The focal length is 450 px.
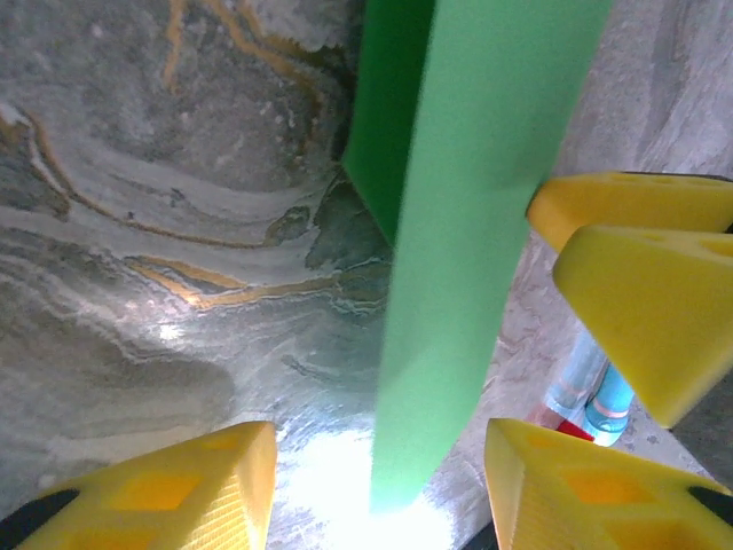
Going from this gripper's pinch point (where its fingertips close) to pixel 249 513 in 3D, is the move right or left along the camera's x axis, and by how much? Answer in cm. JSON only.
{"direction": "left", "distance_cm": 2.2}

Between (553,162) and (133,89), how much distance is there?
5.24 inches

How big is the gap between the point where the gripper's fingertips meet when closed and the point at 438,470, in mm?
144

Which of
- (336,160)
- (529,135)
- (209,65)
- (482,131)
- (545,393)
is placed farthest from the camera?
(545,393)

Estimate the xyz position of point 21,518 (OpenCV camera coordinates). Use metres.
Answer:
(-0.045, 0.031, 0.058)

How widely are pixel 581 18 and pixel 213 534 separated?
5.67 inches

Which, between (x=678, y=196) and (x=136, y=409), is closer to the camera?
(x=136, y=409)

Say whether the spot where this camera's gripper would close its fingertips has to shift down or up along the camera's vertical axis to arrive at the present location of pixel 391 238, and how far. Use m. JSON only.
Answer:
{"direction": "up", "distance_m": 0.043}

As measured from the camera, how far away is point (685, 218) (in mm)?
136

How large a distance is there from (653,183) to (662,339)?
0.240 feet

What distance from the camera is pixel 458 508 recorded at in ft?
0.96

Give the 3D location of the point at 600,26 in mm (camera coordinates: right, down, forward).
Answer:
(68, -74, 133)

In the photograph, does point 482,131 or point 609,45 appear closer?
point 482,131

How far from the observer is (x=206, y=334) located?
80 mm

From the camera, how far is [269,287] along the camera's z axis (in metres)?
0.09

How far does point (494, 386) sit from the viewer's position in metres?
0.23

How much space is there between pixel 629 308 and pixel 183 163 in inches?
3.36

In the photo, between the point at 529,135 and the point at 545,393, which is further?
the point at 545,393

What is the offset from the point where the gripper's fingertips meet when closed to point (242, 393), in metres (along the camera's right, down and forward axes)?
(-0.029, -0.010, 0.001)

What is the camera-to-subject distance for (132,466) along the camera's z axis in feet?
0.23

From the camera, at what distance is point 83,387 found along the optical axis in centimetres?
6.8

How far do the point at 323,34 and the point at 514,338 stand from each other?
0.17 meters

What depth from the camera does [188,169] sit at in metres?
0.06

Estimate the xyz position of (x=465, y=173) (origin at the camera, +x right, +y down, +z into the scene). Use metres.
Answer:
(0.022, -0.024, 0.108)

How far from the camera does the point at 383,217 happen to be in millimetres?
93

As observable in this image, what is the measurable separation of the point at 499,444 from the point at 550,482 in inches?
0.72

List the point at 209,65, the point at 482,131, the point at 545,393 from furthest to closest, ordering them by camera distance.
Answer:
the point at 545,393
the point at 482,131
the point at 209,65
